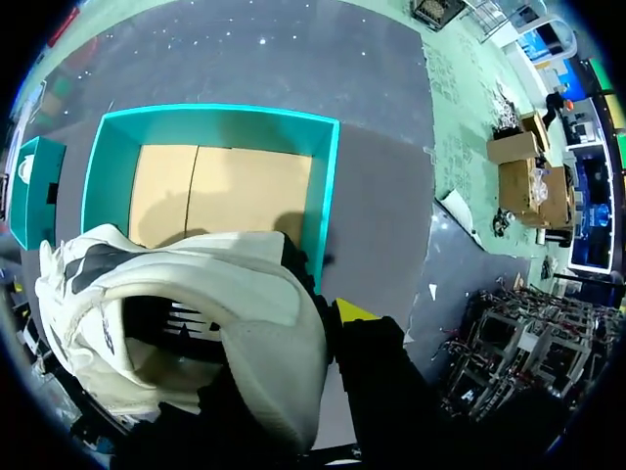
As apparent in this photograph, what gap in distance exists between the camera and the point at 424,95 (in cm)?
124.5

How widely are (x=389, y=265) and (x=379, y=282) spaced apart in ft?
0.133

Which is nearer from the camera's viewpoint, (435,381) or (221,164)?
(221,164)

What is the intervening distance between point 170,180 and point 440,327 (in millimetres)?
1972

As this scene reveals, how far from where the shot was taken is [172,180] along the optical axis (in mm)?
302

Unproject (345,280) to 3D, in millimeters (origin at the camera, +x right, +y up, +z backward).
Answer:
(54, -105, -385)

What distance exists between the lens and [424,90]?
1.249m

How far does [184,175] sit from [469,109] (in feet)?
7.637

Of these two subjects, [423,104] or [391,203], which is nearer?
[391,203]

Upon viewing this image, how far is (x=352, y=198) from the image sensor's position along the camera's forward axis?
1.246ft

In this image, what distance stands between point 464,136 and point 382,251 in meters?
1.729

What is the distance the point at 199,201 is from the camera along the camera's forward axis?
316 mm

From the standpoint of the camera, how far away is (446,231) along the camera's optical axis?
1344mm

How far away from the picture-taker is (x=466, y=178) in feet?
4.493

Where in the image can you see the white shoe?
(197, 322)

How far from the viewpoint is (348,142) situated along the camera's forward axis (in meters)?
0.374

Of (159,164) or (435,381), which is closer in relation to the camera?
(159,164)

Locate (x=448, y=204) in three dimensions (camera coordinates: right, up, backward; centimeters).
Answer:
(94.1, 15.2, -127.1)
